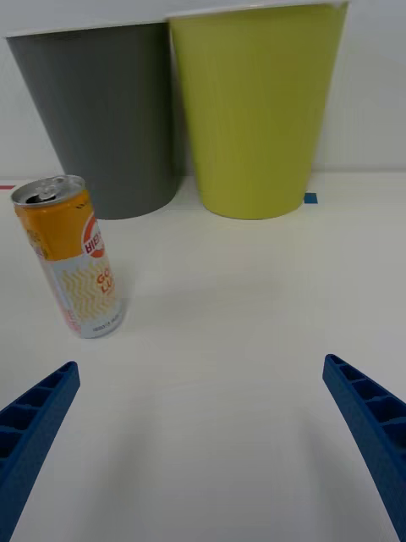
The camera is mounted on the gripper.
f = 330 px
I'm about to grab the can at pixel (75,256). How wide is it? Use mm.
49
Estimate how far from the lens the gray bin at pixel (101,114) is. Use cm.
38.8
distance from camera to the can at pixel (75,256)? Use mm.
245
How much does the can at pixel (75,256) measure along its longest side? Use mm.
137
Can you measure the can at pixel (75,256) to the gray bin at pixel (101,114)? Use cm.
22.7
